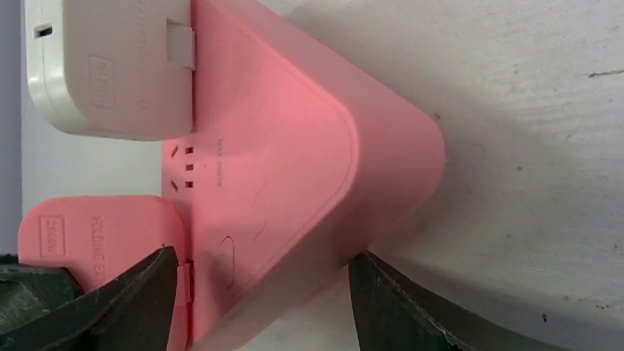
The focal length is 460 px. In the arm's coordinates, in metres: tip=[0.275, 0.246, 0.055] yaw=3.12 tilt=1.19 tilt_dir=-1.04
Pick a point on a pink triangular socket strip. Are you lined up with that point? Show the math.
Pink triangular socket strip: pixel (305, 158)
Going straight down, the gripper lands at: (262, 260)
Error right in the picture ~ 0.038 m
Error up in the picture ~ 0.028 m
Picture right, in the arm's axes = (cos(yaw), sin(yaw)) = (cos(3.12), sin(3.12)) = (-1.000, 0.022)
Picture up, in the arm's axes = (-sin(yaw), cos(yaw)) = (-0.022, -1.000)
Move = error right * picture right + error up * picture up = 0.038 * (-1.000, 0.022) + 0.028 * (-0.022, -1.000) = (-0.039, -0.027) m
Target = tip + move = (0.275, 0.246) + (-0.039, -0.027) = (0.236, 0.219) m
Distance to move = sqrt((-0.039)**2 + (-0.027)**2) = 0.047 m
Lined up (within 0.02 m)? 0.047 >= 0.02, so no
